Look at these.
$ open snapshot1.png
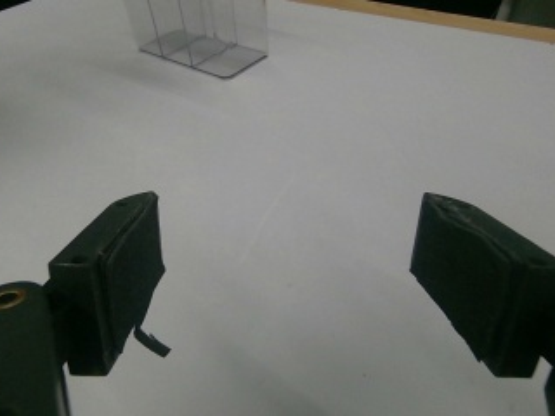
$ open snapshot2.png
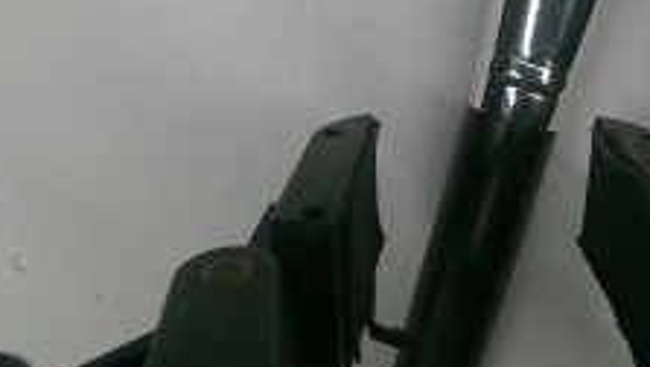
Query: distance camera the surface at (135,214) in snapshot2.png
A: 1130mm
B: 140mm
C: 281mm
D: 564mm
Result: B
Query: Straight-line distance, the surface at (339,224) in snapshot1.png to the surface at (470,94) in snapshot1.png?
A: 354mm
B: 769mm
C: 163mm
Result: C
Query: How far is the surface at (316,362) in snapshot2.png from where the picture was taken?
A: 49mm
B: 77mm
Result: B
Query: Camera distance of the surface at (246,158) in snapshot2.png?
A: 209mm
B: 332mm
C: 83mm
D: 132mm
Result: D
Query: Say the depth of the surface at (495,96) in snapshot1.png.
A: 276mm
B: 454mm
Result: A
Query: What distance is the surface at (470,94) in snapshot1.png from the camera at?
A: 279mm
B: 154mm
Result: A
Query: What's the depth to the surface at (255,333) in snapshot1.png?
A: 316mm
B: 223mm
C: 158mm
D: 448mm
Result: C
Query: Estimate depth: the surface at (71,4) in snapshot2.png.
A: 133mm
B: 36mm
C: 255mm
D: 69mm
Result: A
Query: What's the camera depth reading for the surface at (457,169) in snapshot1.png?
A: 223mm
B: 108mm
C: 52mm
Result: A
